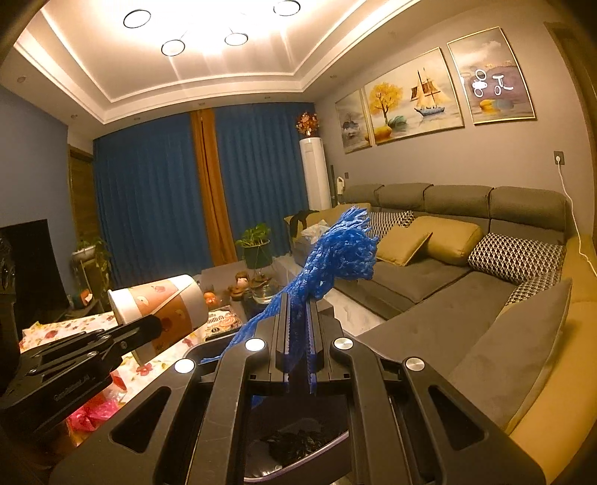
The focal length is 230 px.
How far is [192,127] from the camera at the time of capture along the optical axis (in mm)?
2804

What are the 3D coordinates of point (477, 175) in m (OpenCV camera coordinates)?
(1.433, -0.546, 1.356)

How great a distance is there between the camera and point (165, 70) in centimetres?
174.7

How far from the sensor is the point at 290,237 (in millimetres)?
2922

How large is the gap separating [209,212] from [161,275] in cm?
117.8

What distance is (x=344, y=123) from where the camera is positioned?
9.237ft

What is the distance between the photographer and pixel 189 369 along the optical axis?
0.063 meters

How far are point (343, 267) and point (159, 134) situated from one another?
3.587 metres

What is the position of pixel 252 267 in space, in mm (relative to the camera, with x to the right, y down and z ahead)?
(-279, 147, 1433)

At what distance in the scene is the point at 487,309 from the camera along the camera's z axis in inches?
28.76

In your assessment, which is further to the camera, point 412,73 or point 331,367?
point 412,73

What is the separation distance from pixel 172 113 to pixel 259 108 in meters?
1.328

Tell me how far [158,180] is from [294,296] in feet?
11.144

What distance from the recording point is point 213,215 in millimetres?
3107

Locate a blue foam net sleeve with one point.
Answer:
(336, 253)

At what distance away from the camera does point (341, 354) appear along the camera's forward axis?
7.3 centimetres

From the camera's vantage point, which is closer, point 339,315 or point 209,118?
point 339,315
